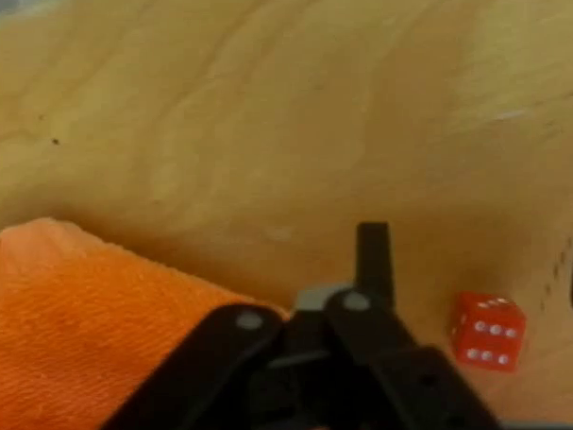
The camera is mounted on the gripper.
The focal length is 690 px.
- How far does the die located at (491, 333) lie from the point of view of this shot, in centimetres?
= 16.6
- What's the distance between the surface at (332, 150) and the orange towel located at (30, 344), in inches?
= 3.5
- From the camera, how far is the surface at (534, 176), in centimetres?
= 17.3
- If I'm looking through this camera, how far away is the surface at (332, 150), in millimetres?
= 176
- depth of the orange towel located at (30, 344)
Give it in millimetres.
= 179
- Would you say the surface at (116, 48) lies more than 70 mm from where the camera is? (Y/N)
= Y
